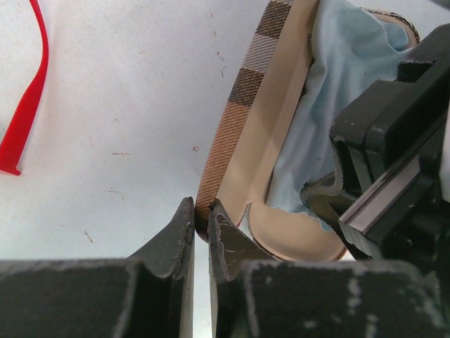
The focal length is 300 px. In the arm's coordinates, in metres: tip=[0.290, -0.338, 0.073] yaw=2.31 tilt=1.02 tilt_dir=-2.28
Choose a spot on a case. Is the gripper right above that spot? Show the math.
Case: at (244, 91)
Going straight down, the gripper lands at: (221, 206)
Offset right in the image: about 0.022 m
Offset up in the image: about 0.051 m
Image right, in the arm's axes = (cos(yaw), sin(yaw)) = (cos(2.31), sin(2.31)) = (-0.674, 0.739)
Image up, in the arm's axes = (-sin(yaw), cos(yaw)) = (-0.739, -0.674)
Move = offset right * image right + offset up * image up = 0.022 * (-0.674, 0.739) + 0.051 * (-0.739, -0.674) = (-0.053, -0.018) m
New position = tip + move = (0.290, -0.338) + (-0.053, -0.018) = (0.237, -0.356) m
Distance to move = sqrt((-0.053)^2 + (-0.018)^2) = 0.056 m
Lined up (within 0.02 m)? 0.056 >= 0.02, so no
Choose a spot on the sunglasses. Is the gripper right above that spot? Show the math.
Sunglasses: at (17, 137)
Going straight down, the gripper lands at: (221, 206)
Offset right in the image: about -0.154 m
Offset up in the image: about 0.054 m
Image right, in the arm's axes = (cos(yaw), sin(yaw)) = (cos(2.31), sin(2.31)) = (-0.674, 0.739)
Image up, in the arm's axes = (-sin(yaw), cos(yaw)) = (-0.739, -0.674)
Move = offset right * image right + offset up * image up = -0.154 * (-0.674, 0.739) + 0.054 * (-0.739, -0.674) = (0.064, -0.150) m
New position = tip + move = (0.290, -0.338) + (0.064, -0.150) = (0.354, -0.488) m
Distance to move = sqrt(0.064^2 + (-0.150)^2) = 0.163 m
Lined up (within 0.02 m)? 0.163 >= 0.02, so no
